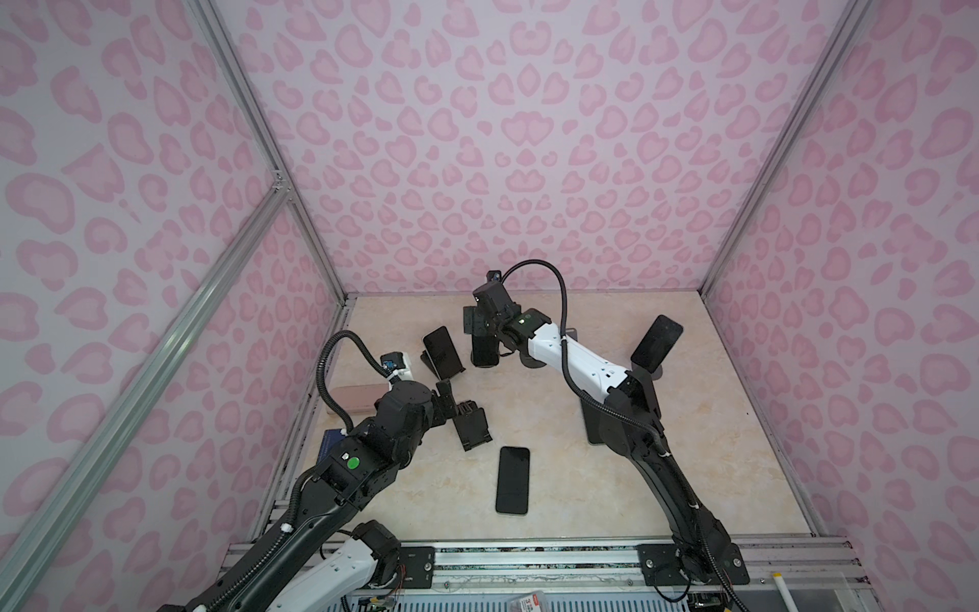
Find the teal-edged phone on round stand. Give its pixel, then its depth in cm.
(512, 480), 84.9 cm
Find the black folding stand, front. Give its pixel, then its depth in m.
(471, 435), 0.895 m
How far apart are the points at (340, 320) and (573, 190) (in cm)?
79.4
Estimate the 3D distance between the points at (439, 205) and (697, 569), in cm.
96.9
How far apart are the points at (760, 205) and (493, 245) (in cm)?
71.9
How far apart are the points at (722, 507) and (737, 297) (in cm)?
60.2
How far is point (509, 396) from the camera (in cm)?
99.8
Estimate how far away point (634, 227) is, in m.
1.09
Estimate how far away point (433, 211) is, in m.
1.04
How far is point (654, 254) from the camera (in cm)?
116.0
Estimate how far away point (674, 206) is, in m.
1.04
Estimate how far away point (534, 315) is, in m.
0.73
